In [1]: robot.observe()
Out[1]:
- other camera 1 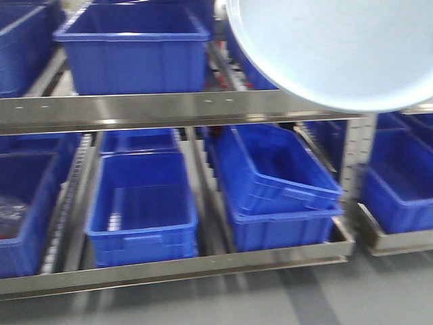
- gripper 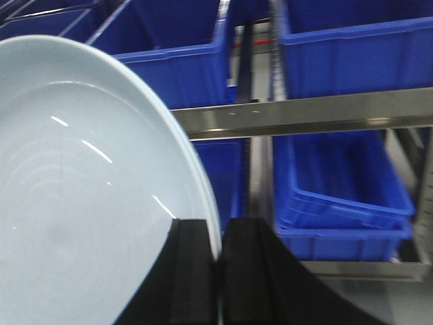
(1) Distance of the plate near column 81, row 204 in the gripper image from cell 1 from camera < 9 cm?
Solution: No.
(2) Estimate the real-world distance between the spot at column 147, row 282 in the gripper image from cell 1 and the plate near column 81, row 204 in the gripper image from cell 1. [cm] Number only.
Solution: 9.7
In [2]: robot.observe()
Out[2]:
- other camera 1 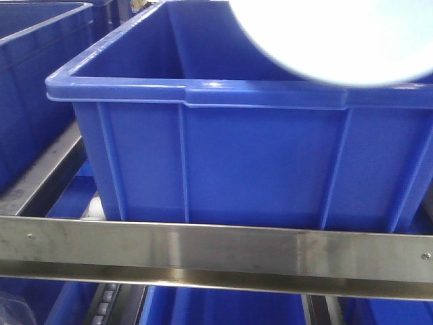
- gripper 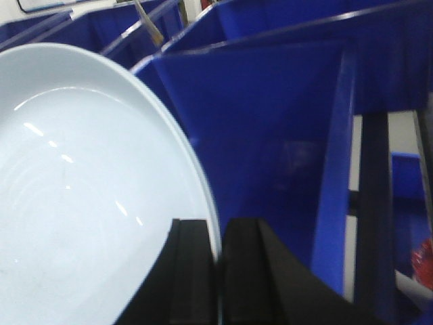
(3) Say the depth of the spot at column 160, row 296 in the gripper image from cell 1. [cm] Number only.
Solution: 7.7
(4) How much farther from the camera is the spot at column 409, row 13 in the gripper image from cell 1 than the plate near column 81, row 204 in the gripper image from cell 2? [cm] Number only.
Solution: 81.0
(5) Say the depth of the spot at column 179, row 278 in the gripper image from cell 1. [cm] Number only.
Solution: 8.4
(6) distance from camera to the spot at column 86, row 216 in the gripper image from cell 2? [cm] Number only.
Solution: 16.9
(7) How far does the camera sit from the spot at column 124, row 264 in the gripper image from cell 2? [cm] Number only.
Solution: 15.8
